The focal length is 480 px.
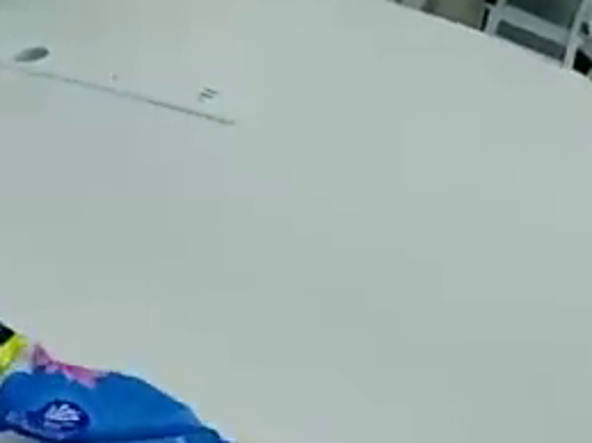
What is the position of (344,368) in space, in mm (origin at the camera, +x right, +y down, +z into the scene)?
(24, 69, 221)

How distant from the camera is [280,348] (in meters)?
0.223

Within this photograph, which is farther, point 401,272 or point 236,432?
point 401,272

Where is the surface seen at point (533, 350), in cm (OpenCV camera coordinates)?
(13.9, 7.3, 24.8)

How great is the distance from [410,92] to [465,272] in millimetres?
264

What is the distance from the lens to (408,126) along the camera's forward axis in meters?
0.429

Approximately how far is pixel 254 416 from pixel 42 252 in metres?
0.146

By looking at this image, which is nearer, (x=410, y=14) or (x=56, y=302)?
(x=56, y=302)

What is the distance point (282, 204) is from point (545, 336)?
0.606ft

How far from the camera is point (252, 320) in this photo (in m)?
0.234

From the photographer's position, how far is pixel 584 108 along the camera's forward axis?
0.608m

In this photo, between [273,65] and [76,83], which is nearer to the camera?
[76,83]

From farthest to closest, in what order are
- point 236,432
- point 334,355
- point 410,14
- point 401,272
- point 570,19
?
1. point 570,19
2. point 410,14
3. point 401,272
4. point 334,355
5. point 236,432

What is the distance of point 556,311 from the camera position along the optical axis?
0.905 feet

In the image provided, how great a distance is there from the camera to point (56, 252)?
241mm

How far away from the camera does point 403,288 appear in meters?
0.269

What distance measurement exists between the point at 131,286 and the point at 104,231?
46 millimetres

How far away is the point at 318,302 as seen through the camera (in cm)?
25.0

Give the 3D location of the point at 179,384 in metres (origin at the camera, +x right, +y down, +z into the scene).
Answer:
(-0.049, 0.072, 0.198)

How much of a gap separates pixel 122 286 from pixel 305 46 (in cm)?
40.8

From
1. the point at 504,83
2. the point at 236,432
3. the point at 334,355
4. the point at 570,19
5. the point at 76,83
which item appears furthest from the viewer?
the point at 570,19

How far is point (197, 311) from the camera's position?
0.231m

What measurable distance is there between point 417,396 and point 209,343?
102mm
